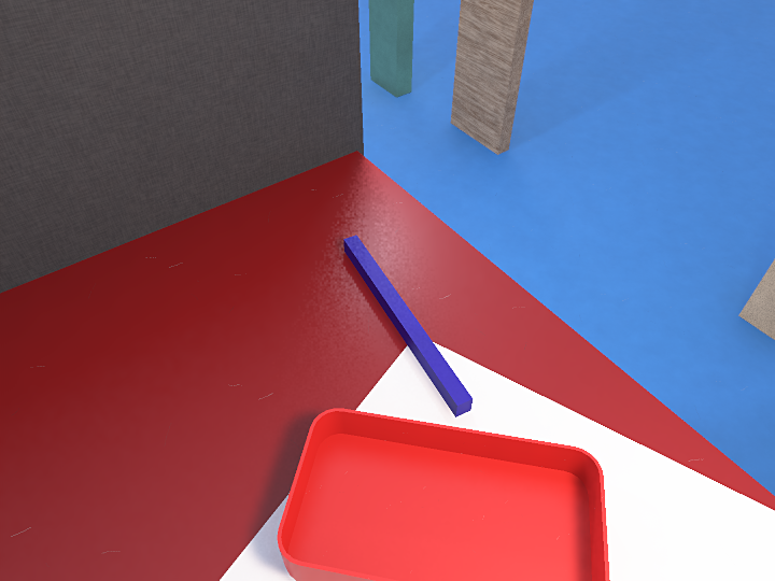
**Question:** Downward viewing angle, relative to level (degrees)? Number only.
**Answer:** 47

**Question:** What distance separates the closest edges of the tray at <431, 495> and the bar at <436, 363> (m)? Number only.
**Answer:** 0.04

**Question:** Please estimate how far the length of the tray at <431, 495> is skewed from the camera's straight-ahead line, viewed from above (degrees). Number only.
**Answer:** 79

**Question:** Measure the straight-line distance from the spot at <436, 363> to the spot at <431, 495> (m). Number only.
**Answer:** 0.13

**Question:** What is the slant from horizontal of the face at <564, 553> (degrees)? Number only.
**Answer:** 0

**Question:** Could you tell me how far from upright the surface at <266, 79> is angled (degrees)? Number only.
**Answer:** 0

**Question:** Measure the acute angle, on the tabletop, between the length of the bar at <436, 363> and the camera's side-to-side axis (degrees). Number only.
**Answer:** 63

